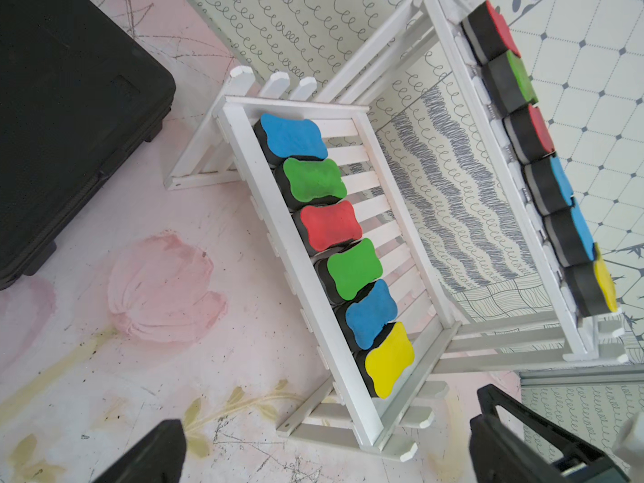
From this vantage point, how far off is the black case near (18, 140)?
Options: 89.7 centimetres | 43.2 centimetres | 20.8 centimetres
Answer: 20.8 centimetres
does the gripper need to shift right to line up with the black case near (18, 140)
Options: No | Yes
Answer: No
